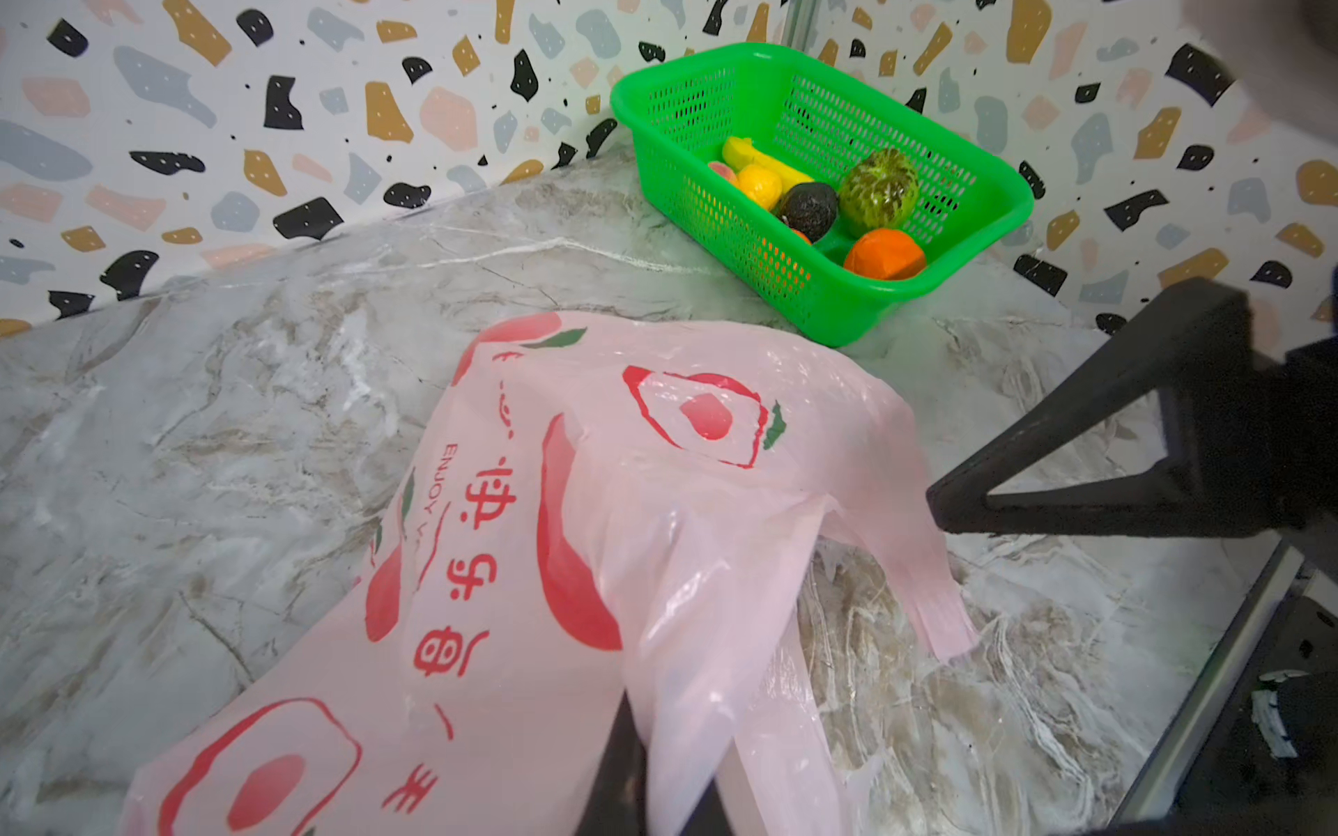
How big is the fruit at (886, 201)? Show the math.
Actual size ≈ 7.1 cm
Opposite edges: (857, 165), (903, 221)
Size in pixels = sqrt((903 - 857)^2 + (221 - 165)^2) = 72 px
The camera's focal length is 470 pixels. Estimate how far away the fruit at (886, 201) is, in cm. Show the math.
Depth = focal length * actual size / size in pixels = 470 * 7.1 / 72 = 46.3 cm
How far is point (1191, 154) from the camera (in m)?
0.431
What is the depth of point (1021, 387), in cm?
43.4
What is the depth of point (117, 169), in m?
0.381
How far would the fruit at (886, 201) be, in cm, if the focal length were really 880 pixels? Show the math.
Depth = focal length * actual size / size in pixels = 880 * 7.1 / 72 = 86.8 cm
